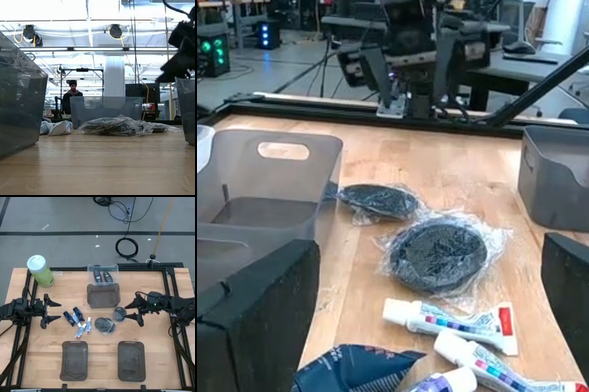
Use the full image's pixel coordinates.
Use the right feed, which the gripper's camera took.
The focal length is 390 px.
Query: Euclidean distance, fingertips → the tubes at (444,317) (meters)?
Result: 0.21
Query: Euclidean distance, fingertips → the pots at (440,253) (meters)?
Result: 0.27
